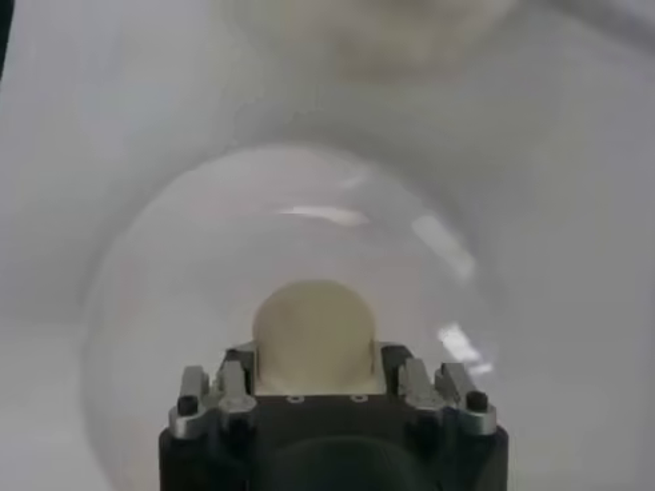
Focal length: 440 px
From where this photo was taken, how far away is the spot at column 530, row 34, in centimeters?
I'd say 40.5 cm.

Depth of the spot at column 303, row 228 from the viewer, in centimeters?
The camera is 34.2 cm from the spot at column 303, row 228.

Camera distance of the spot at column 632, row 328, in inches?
Looks like 16.7 in.

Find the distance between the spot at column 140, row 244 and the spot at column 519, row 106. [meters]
Around 0.339 m, point to point.

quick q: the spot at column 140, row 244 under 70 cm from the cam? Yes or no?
yes

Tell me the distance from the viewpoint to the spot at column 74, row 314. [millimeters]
About 304 mm from the camera.

